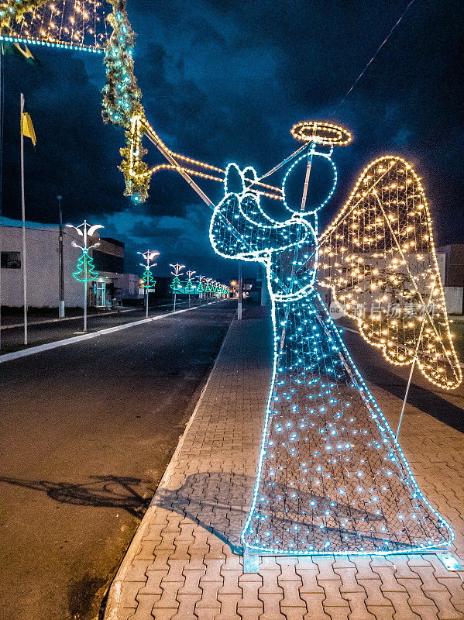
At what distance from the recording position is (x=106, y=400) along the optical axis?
742 cm

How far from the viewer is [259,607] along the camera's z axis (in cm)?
231

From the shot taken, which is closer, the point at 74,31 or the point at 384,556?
the point at 384,556

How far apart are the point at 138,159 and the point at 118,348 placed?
10.9 m

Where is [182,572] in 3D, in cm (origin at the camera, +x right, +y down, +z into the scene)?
(-33, 175, 263)

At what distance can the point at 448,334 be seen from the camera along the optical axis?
15.2 ft

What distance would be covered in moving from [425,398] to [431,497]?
4156mm

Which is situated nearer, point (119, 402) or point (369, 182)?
point (369, 182)

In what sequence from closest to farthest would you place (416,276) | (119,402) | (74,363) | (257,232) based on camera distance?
(257,232) → (416,276) → (119,402) → (74,363)

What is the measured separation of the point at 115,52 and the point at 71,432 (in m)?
4.83

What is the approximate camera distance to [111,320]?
26797 mm

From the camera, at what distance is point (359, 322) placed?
4461mm

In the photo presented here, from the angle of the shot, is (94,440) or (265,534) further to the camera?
(94,440)

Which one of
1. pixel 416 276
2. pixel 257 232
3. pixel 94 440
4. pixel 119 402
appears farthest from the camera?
pixel 119 402

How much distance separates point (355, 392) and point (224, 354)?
20.3 feet

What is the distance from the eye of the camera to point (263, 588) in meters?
2.47

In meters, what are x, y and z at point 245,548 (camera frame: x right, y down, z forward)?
(0.09, 1.72, 2.84)

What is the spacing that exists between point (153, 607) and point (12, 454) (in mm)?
3406

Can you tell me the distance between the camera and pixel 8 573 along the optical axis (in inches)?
108

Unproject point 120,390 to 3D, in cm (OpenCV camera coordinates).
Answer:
(-231, 166, 818)

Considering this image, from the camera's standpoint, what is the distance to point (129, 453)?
502 centimetres

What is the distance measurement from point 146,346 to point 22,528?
1171 cm

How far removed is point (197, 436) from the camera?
17.8 ft
